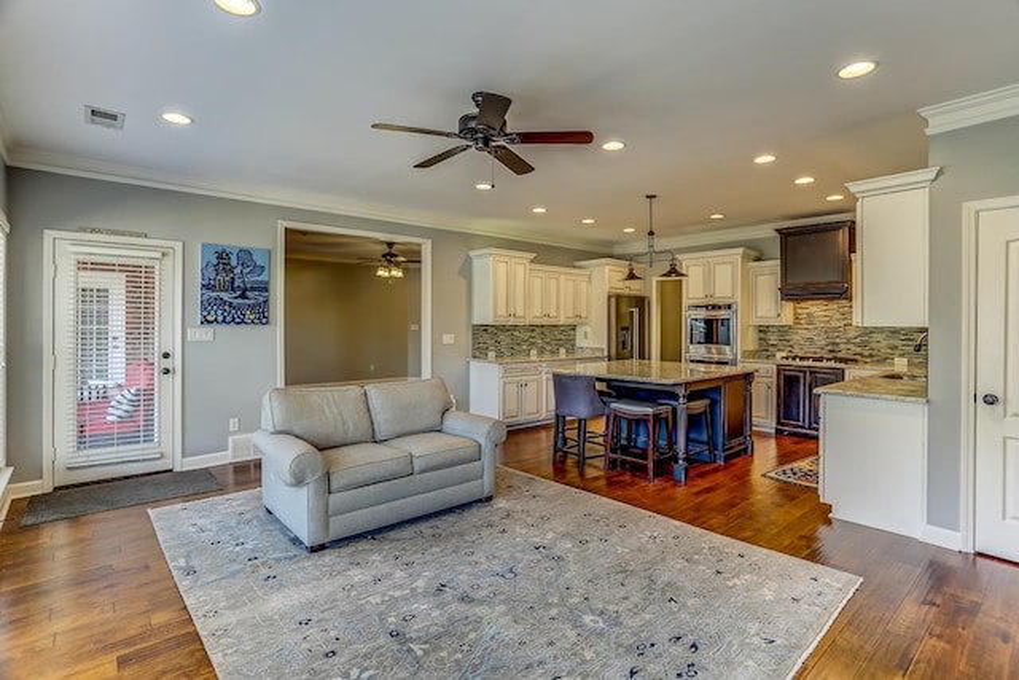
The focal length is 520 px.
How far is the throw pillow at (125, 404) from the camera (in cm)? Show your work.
Opposite edges: (134, 387), (114, 422)
Actual size ≈ 34.5 cm
Size in the image = √((134 - 114)² + (422 - 387)²) = 40 px
Depth = focal length · actual size / size in the image = 520 · 34.5 / 40 = 448.5 cm
